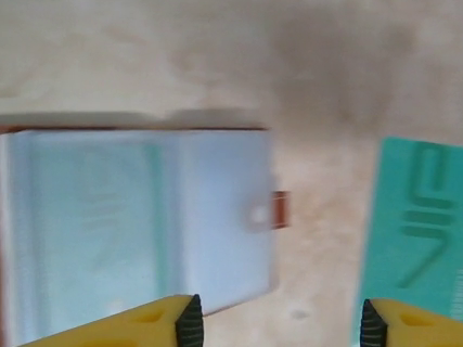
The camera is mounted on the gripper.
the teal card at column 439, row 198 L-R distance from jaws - right 6 cm
